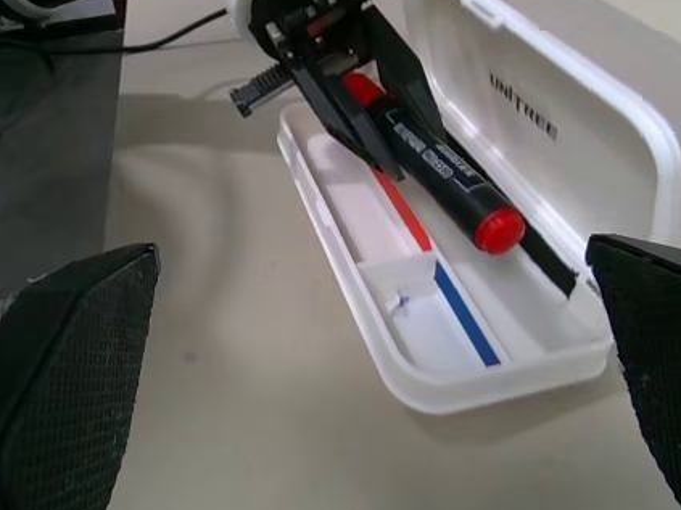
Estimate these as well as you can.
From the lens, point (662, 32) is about 0.471 m away.
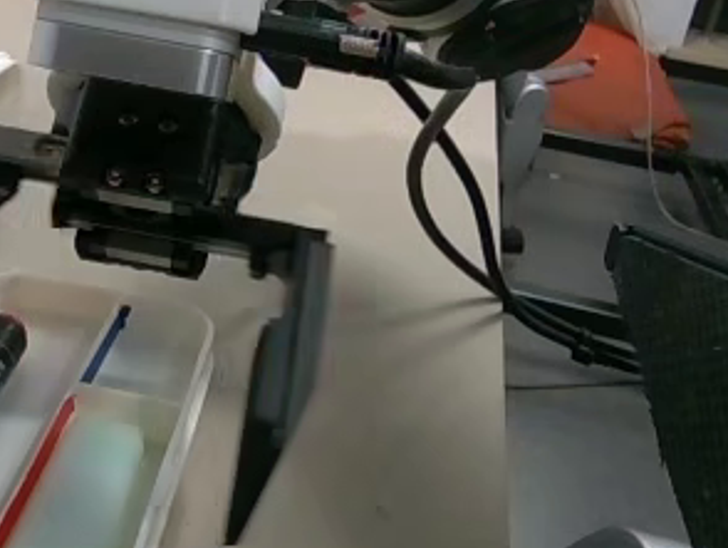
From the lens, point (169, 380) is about 0.357 m away.
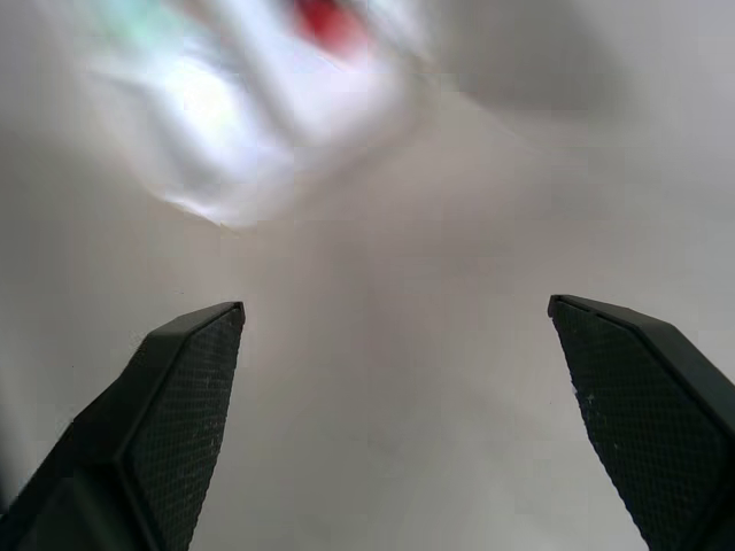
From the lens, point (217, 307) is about 0.096 m away.
